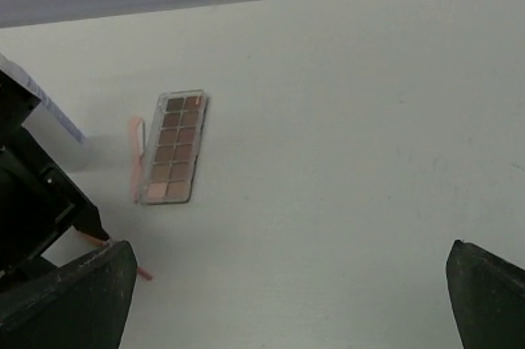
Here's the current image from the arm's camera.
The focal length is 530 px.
Q1. Camera-to-small palette located at (172,148) range? In cm, please. Digits only.
A1. 52.4

Q2. How far do I need to slide sideways to line up with the small palette located at (172,148)? In cm, please. Digits only. Use signs: + is left.
A2. +11.6

